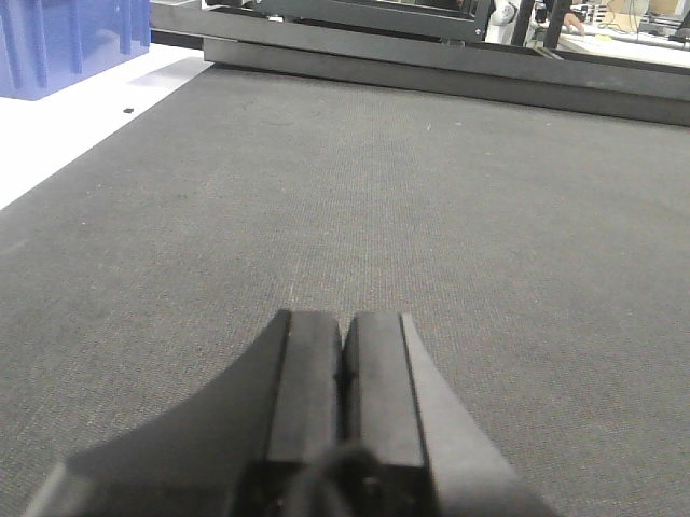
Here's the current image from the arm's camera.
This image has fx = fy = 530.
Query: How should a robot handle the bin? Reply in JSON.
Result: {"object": "blue bin", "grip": "by the rim or wall", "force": "moderate", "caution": "check for contents and keep it level"}
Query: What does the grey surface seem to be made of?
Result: It seems to be made of a woven or felt-like fabric.
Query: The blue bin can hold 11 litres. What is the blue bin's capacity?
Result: 11 litres
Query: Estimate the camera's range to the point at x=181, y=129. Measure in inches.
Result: Approximately 25.4 in.
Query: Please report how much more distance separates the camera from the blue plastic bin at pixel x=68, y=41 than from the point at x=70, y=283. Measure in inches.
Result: Looks like 15.8 in.
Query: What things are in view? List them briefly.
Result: Gripper fingers, grey mat, blue bin, dark metal rail
